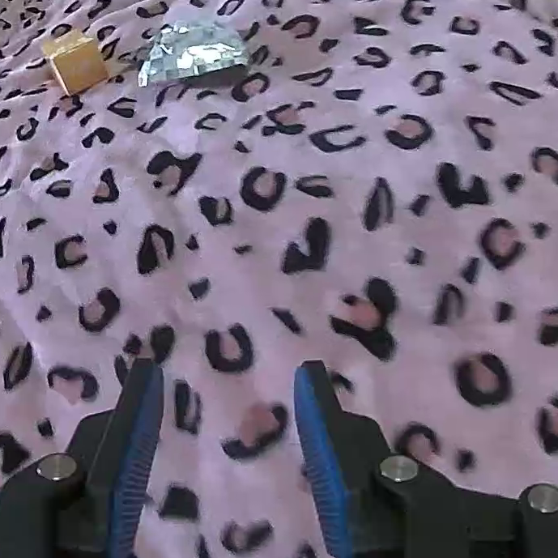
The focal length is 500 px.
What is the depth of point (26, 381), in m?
0.318
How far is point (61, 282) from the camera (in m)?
0.349
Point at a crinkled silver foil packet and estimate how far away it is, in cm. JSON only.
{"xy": [188, 48], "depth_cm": 41.9}
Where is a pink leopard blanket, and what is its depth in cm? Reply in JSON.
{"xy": [476, 176], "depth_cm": 30.0}
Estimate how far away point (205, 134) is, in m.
0.392
